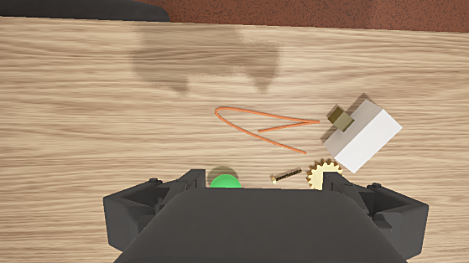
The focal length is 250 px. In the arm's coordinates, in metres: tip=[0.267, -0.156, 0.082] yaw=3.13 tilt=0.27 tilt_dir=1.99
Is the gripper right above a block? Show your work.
Block: at (341, 119)
Where the gripper would land: (250, 113)
Offset right in the image ≈ 0.109 m
Offset up in the image ≈ -0.004 m
Image right, in the arm's axes = (cos(yaw), sin(yaw)) = (cos(3.13), sin(3.13)) = (-1.000, 0.012)
Image up, in the arm's axes = (-sin(yaw), cos(yaw)) = (-0.012, -1.000)
Move = offset right * image right + offset up * image up = 0.109 * (-1.000, 0.012) + (-0.004) * (-0.012, -1.000) = (-0.109, 0.005) m
Target = tip + move = (0.267, -0.156) + (-0.109, 0.005) = (0.158, -0.151) m
Length of the move = sqrt((-0.109)^2 + 0.005^2) = 0.109 m
Lined up (within 0.02 m)? 0.109 >= 0.02, so no
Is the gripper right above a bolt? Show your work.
Bolt: at (284, 177)
Where the gripper would land: (250, 113)
Offset right in the image ≈ 0.045 m
Offset up in the image ≈ -0.091 m
Image right, in the arm's axes = (cos(yaw), sin(yaw)) = (cos(3.13), sin(3.13)) = (-1.000, 0.012)
Image up, in the arm's axes = (-sin(yaw), cos(yaw)) = (-0.012, -1.000)
Move = offset right * image right + offset up * image up = 0.045 * (-1.000, 0.012) + (-0.091) * (-0.012, -1.000) = (-0.044, 0.092) m
Target = tip + move = (0.267, -0.156) + (-0.044, 0.092) = (0.223, -0.064) m
Length of the move = sqrt((-0.044)^2 + 0.092^2) = 0.102 m
Lined up (within 0.02 m)? 0.102 >= 0.02, so no
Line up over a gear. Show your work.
Gear: at (317, 172)
Where the gripper would land: (250, 113)
Offset right in the image ≈ 0.092 m
Offset up in the image ≈ -0.086 m
Image right, in the arm's axes = (cos(yaw), sin(yaw)) = (cos(3.13), sin(3.13)) = (-1.000, 0.012)
Image up, in the arm's axes = (-sin(yaw), cos(yaw)) = (-0.012, -1.000)
Move = offset right * image right + offset up * image up = 0.092 * (-1.000, 0.012) + (-0.086) * (-0.012, -1.000) = (-0.091, 0.087) m
Target = tip + move = (0.267, -0.156) + (-0.091, 0.087) = (0.176, -0.069) m
Length of the move = sqrt((-0.091)^2 + 0.087^2) = 0.126 m
Lined up before moving (within 0.02 m)? 0.126 >= 0.02, so no
